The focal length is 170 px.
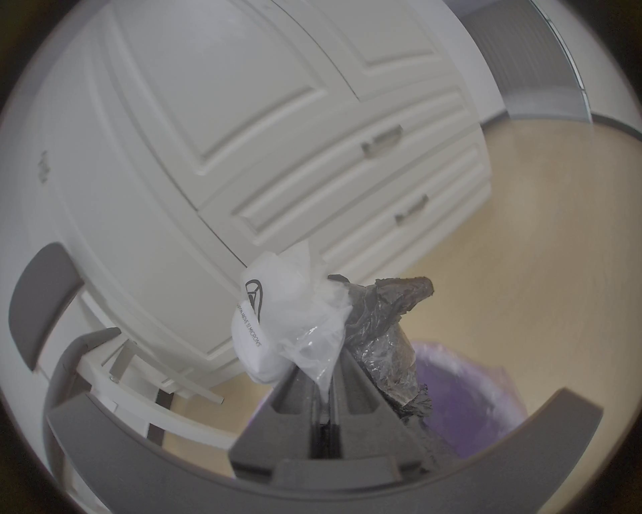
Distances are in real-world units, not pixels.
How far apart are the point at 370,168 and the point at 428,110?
227 millimetres

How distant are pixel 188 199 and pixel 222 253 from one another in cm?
13.2

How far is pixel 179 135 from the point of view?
0.231m

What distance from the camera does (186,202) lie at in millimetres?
286

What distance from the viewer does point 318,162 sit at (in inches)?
12.31

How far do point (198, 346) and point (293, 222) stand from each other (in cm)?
48.3

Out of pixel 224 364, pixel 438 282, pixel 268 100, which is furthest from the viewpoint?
pixel 224 364

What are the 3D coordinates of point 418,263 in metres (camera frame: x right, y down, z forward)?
(0.280, 0.019, 0.463)

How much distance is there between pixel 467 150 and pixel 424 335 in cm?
51.4

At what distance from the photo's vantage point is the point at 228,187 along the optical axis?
0.296m

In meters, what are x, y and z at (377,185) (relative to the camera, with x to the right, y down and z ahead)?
(0.123, -0.158, 0.354)

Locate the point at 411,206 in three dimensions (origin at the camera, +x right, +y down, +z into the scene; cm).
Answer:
(22.3, -12.5, 39.2)

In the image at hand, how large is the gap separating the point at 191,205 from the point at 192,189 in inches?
1.33

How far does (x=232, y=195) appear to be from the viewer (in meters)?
0.304

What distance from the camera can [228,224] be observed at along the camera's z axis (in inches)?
12.74

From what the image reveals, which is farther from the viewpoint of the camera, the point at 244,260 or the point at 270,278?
the point at 244,260

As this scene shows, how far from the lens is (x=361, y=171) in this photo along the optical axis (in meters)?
0.335

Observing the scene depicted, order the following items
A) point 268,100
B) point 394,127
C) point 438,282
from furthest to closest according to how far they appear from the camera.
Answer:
point 438,282, point 394,127, point 268,100

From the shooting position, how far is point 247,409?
0.397m

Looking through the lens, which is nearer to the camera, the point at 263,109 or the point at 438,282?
the point at 263,109

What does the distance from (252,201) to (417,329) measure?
0.438 metres

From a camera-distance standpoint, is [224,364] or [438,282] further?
[224,364]

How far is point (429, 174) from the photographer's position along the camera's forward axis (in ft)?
1.199
